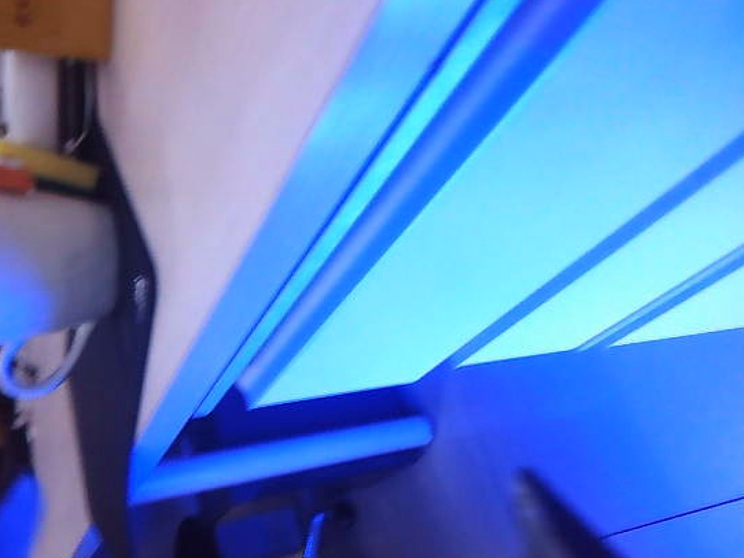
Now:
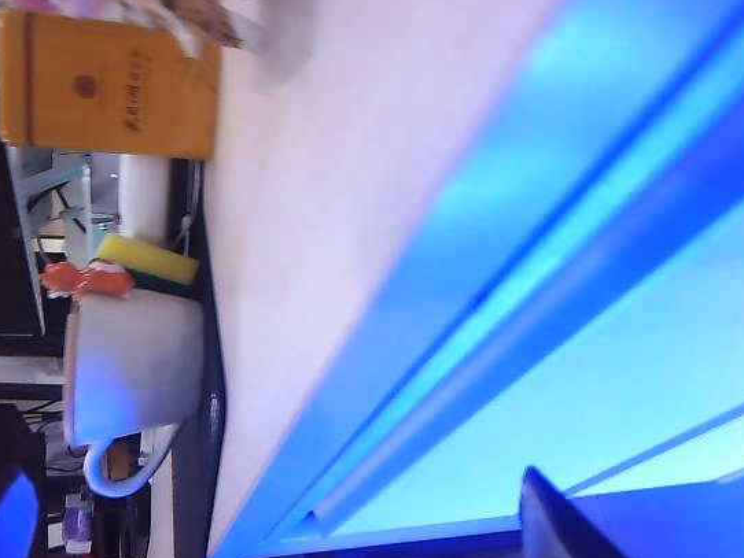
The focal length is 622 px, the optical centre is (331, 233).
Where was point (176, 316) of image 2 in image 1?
[84, 217]
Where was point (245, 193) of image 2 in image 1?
[167, 65]
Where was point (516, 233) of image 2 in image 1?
out of view
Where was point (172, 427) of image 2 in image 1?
[87, 327]
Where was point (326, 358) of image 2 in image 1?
[295, 146]
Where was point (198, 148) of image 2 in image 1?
[95, 46]
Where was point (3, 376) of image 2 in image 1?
out of view
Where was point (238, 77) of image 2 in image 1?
out of view
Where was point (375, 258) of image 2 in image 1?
[353, 21]
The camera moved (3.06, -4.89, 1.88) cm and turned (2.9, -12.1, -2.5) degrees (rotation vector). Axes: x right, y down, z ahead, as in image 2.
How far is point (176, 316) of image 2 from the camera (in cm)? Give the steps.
Same point in image 1: (84, 217)
Lens distortion: small
Corrected for the turn = (84, 217) rotated by (-2.9, 12.1, 2.5) degrees = (227, 241)
Shift in y = 241 − 316 = -75 px
Pixels from centre = 241 − 233 = 8 px
Depth = (focal length × move down − pixels from centre × move ahead) / shift = (622 × (-4.89) − 8 × 1.88) / (-75) = (-3041.58 − 15.04) / (-75) = -3056.62 / (-75) = 40.8 cm
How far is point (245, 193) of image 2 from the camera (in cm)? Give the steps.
Same point in image 1: (167, 65)
Lens distortion: small
Corrected for the turn = (167, 65) rotated by (-2.9, 12.1, 2.5) degrees = (310, 99)
Shift in y = 99 − 193 = -94 px
Pixels from centre = 99 − 233 = -134 px
Depth = (focal length × move down − pixels from centre × move ahead) / shift = (622 × (-4.89) − (-134) × 1.88) / (-94) = (-3041.58 − (-251.92)) / (-94) = -2789.66 / (-94) = 29.7 cm
